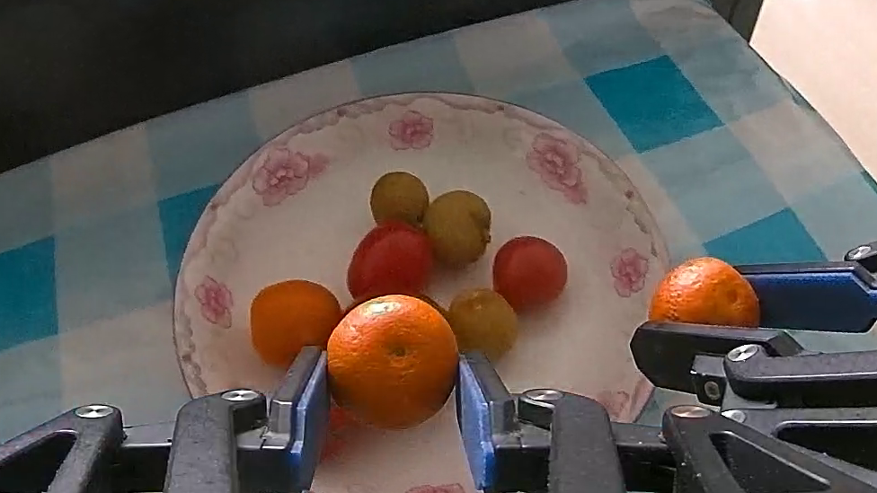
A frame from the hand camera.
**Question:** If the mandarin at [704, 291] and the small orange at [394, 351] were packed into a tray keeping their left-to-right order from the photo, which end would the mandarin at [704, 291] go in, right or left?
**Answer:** right

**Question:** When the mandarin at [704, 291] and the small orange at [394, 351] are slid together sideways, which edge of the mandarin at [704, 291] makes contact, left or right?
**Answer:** left

